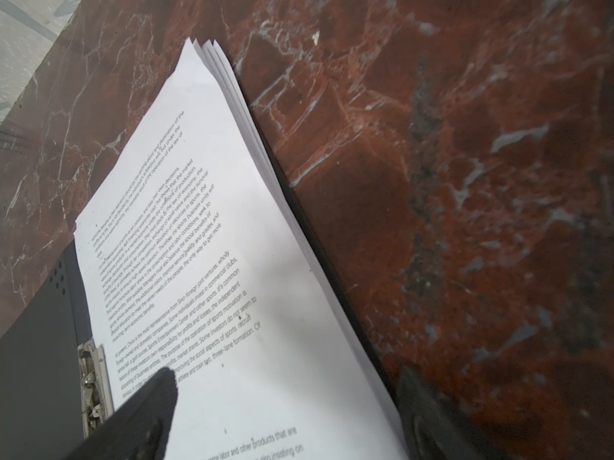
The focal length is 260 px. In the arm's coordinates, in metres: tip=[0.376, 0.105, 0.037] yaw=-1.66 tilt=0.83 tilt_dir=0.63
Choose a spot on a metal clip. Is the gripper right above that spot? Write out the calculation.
Metal clip: at (96, 400)
Spot straight below the gripper: (311, 361)
Gap right in the picture ≈ -0.195 m
Gap up in the picture ≈ -0.063 m
Picture right, in the arm's axes = (cos(yaw), sin(yaw)) = (cos(-1.66), sin(-1.66)) = (-0.089, -0.996)
Picture up, in the arm's axes = (-sin(yaw), cos(yaw)) = (0.996, -0.089)
Move = gap right × picture right + gap up × picture up = -0.195 × (-0.089, -0.996) + (-0.063) × (0.996, -0.089) = (-0.045, 0.200) m
New position = tip + move = (0.376, 0.105) + (-0.045, 0.200) = (0.331, 0.305) m
Distance to move = √((-0.045)² + 0.200²) = 0.205 m
Lined up (within 0.02 m)? 0.205 ≥ 0.02, so no
